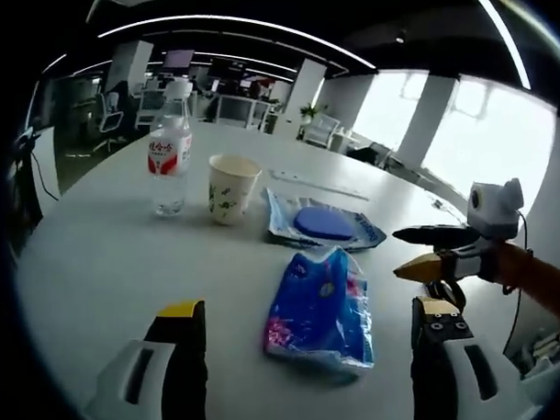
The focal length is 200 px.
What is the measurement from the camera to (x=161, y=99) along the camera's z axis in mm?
1784

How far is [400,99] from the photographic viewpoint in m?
2.72

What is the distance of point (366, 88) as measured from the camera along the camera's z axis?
3663 millimetres

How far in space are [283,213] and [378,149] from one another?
2814 millimetres

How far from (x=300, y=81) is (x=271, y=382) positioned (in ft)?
19.90

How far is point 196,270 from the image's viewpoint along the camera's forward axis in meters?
0.19

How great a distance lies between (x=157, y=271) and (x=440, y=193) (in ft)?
9.05

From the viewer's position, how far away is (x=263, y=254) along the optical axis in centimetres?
23.6

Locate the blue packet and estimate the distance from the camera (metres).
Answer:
(320, 305), 0.170 metres

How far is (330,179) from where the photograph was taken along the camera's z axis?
0.58 meters

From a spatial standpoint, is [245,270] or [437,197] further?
[437,197]

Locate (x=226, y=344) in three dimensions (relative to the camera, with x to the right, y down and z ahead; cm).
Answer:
(-4.8, 11.0, 13.0)

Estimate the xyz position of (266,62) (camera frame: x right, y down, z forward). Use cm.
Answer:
(-55.5, -446.7, 468.4)

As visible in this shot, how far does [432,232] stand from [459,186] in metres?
2.46

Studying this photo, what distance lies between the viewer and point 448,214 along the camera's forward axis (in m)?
0.84

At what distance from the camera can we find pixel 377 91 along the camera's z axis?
3328 mm

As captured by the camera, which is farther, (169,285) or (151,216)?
(151,216)

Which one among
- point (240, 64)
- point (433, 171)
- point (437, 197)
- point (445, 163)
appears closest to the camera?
point (437, 197)
